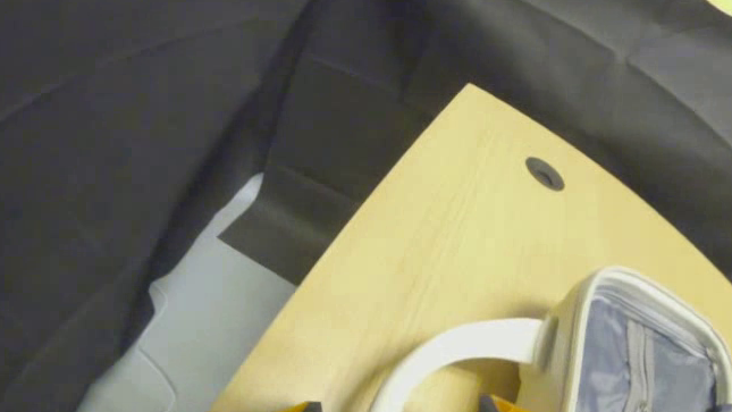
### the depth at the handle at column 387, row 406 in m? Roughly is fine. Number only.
0.14

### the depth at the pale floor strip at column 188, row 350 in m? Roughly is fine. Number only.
0.69

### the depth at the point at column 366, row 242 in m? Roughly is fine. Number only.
0.26

